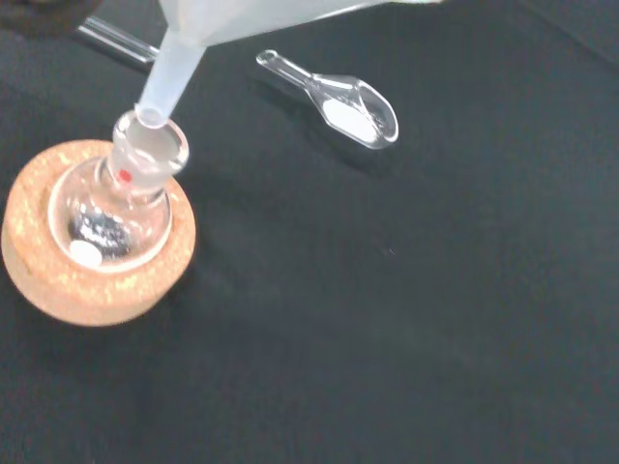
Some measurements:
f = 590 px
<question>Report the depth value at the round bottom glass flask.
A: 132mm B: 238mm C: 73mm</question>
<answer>B</answer>
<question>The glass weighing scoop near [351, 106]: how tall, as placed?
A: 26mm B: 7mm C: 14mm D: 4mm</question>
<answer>A</answer>
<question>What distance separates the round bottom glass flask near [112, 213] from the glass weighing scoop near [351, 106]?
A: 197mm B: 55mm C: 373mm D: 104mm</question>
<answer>A</answer>
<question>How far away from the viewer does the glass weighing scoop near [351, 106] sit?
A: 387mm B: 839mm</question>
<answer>A</answer>
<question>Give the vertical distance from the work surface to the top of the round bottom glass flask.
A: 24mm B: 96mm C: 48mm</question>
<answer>B</answer>
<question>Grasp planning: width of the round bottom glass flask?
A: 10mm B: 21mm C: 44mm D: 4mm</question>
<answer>C</answer>
